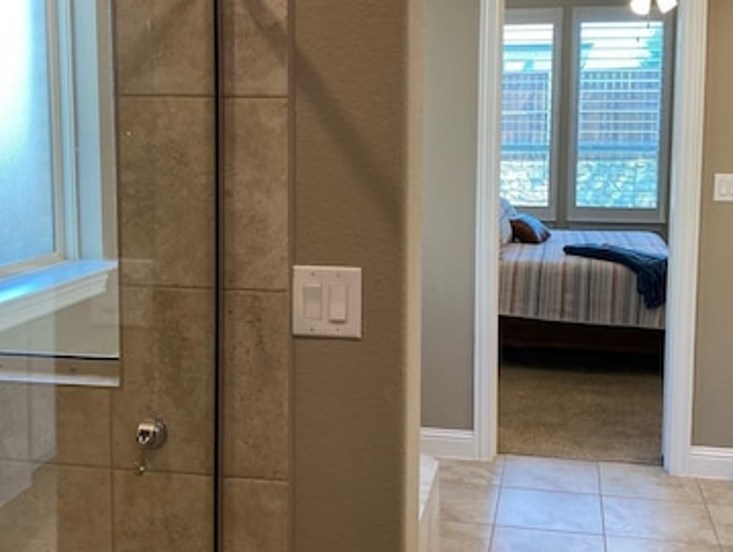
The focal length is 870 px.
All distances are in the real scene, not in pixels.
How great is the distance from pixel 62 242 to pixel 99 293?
13 centimetres

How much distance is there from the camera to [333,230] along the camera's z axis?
1.46m

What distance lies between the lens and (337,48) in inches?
55.7

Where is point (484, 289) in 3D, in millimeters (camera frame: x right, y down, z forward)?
(546, 57, 4038)

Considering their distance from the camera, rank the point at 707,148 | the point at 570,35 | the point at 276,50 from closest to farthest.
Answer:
the point at 276,50, the point at 707,148, the point at 570,35

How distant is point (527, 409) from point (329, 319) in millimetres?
3612

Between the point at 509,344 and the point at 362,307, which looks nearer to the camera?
the point at 362,307

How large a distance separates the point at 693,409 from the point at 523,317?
1.67 meters

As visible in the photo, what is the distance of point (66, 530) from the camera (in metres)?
1.58

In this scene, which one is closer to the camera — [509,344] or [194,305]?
[194,305]

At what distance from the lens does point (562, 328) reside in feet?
18.2

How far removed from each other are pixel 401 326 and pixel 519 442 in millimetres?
3113

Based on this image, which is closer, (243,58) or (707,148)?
(243,58)

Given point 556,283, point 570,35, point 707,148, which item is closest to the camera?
point 707,148

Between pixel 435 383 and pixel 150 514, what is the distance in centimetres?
269

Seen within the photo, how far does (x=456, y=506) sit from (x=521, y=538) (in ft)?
1.21

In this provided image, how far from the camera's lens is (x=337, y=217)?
4.79ft

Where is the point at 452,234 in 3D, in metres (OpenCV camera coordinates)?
(0.40, -0.20, 4.05)

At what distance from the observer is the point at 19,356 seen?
55.5 inches

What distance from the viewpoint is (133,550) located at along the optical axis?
160 cm

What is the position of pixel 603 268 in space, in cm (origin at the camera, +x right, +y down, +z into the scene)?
(146, -5, 538)

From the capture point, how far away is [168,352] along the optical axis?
1557 mm

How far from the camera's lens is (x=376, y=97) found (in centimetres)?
142
